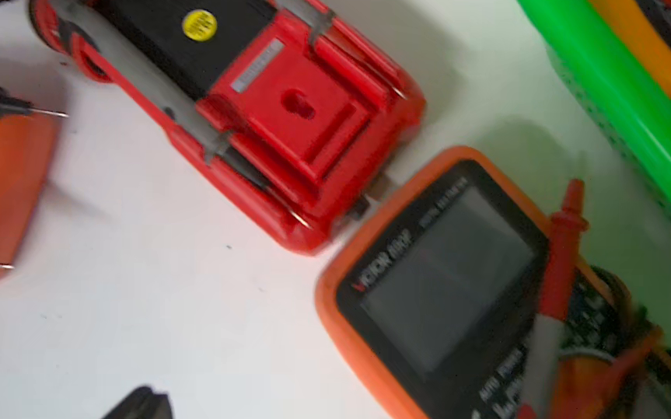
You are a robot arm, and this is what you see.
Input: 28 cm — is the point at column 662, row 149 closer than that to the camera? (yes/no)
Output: Yes
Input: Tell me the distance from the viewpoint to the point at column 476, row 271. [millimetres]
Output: Maybe 180 mm.
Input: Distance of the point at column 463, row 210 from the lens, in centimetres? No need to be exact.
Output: Estimated at 18 cm.
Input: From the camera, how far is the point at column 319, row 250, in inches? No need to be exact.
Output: Approximately 8 in.
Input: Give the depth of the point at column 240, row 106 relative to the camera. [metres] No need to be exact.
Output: That's 0.20 m.
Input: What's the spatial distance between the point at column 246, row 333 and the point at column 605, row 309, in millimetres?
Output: 141 mm or so.
